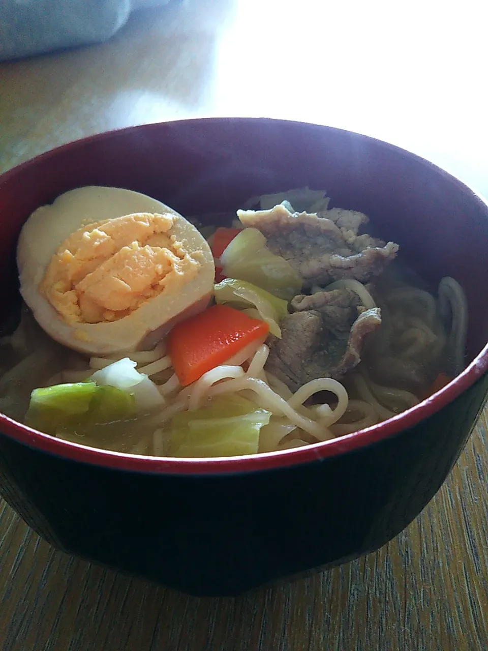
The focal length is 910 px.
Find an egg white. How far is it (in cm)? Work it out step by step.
Position in the image: (140, 319)
Opposite edges: (23, 229), (192, 313)
Size in the image = √((192 − 23)² + (313 − 229)²) = 189 px
Physical size ≈ 5.0 cm
Distance from the camera = focal length × physical size ÷ size in the image = 910 × 5.0 ÷ 189 = 24.1 cm
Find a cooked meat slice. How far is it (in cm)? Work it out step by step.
Position in the image: (322, 244)
Opposite edges: (239, 216), (390, 261)
Size in the image = √((390 − 239)² + (261 − 216)²) = 158 px
Physical size ≈ 4.4 cm
Distance from the camera = focal length × physical size ÷ size in the image = 910 × 4.4 ÷ 158 = 25.3 cm
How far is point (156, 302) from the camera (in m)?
0.234
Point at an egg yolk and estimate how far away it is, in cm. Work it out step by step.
Position in the image: (116, 267)
Opposite edges: (41, 293), (182, 244)
Size in the image = √((182 − 41)² + (293 − 244)²) = 149 px
Physical size ≈ 3.9 cm
Distance from the camera = focal length × physical size ÷ size in the image = 910 × 3.9 ÷ 149 = 23.8 cm
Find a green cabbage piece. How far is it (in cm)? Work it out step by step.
Position in the image: (77, 407)
Opposite edges: (27, 412), (134, 402)
Size in the image = √((134 − 27)² + (412 − 402)²) = 107 px
Physical size ≈ 2.5 cm
Distance from the camera = focal length × physical size ÷ size in the image = 910 × 2.5 ÷ 107 = 21.3 cm
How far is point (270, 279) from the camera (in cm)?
25.0
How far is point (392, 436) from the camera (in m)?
0.167
